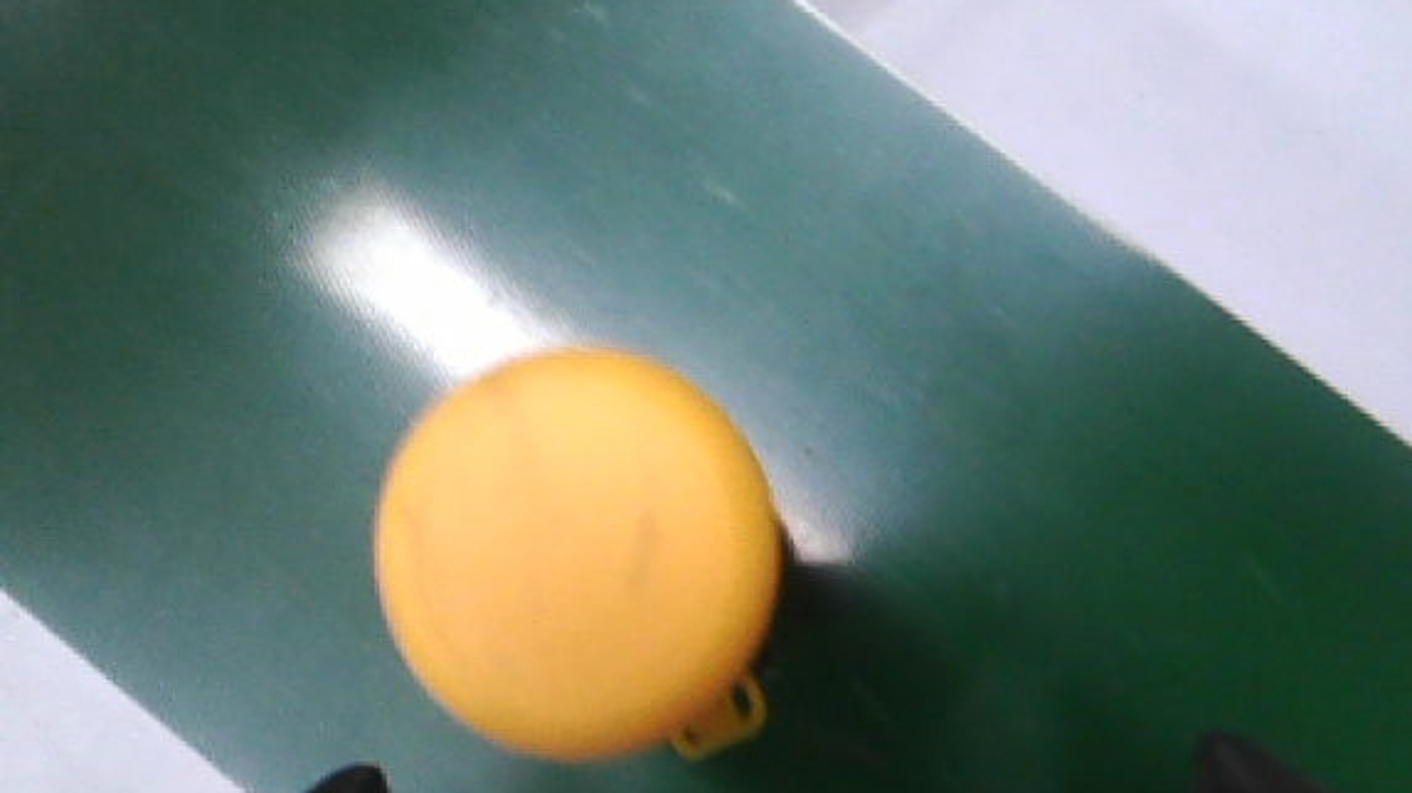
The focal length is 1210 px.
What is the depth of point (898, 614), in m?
0.183
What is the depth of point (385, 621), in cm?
18.3
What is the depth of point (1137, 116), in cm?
26.1
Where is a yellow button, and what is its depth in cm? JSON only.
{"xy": [577, 545], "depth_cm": 10.9}
